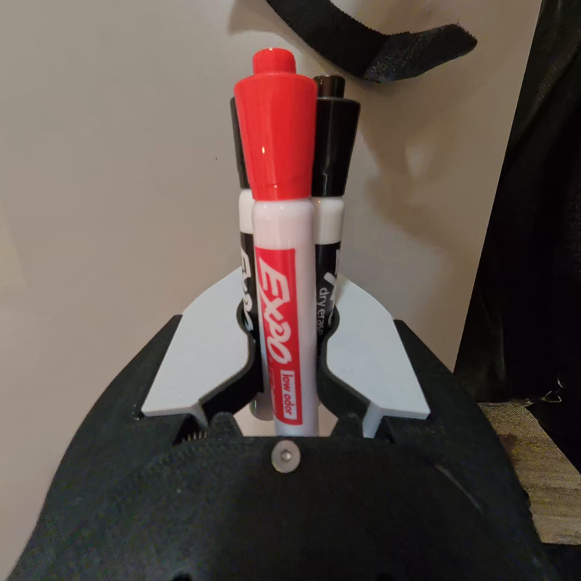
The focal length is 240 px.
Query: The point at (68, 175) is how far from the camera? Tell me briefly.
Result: Roughly 0.16 metres from the viewpoint.
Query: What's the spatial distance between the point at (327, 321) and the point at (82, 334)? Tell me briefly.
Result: Approximately 0.20 metres.
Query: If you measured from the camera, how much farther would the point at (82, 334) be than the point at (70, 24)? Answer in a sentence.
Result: It's 0.05 metres deeper.
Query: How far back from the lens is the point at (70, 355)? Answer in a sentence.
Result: That's 0.19 metres.
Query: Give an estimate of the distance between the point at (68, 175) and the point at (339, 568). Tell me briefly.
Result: 0.22 metres or so.
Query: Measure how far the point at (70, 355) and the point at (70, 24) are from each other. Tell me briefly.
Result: Close to 0.21 metres.
